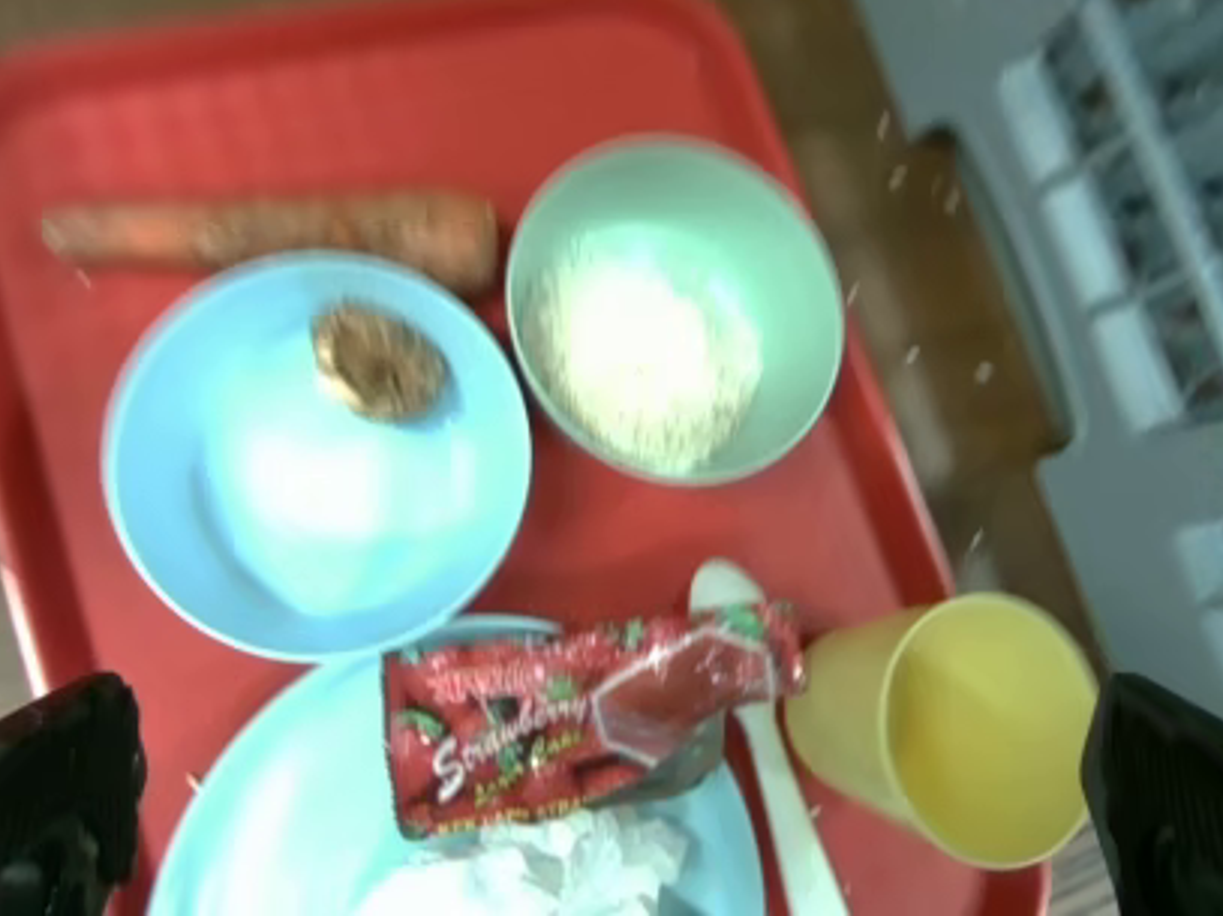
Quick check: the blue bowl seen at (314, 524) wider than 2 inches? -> yes
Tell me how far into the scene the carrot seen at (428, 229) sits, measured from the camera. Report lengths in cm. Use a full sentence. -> The carrot seen at (428, 229) is at a depth of 32.0 centimeters.
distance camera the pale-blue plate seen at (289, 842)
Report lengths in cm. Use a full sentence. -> Measured from the camera, the pale-blue plate seen at (289, 842) is 29.8 centimeters away.
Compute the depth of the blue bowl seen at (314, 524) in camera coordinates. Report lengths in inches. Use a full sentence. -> The depth of the blue bowl seen at (314, 524) is 12.5 inches.
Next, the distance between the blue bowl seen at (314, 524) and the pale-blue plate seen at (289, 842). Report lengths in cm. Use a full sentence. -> The blue bowl seen at (314, 524) and the pale-blue plate seen at (289, 842) are 9.7 centimeters apart.
